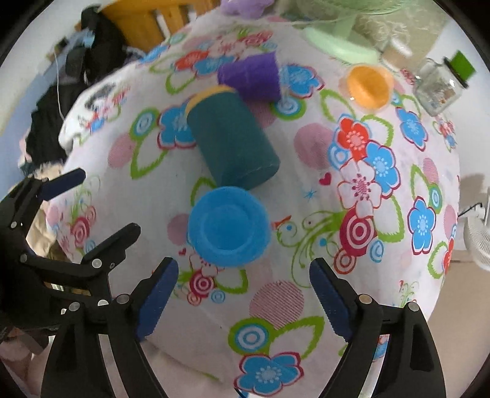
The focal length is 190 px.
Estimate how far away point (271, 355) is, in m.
0.17
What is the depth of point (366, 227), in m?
0.19
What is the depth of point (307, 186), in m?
0.20
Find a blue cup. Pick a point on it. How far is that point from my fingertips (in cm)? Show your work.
Where the fingertips would meet: at (245, 261), depth ≈ 12.9 cm
Blue cup: at (228, 230), depth ≈ 12.1 cm
Forward = object depth − fingertip depth = 12.1 − 12.9 = -0.8 cm
Right of the fingertips ≈ -1.1 cm
Down from the fingertips ≈ -2.3 cm
Total distance = √(forward² + right² + down²) = √((-0.8)² + (-1.1)² + (-2.3)²) = 2.7 cm
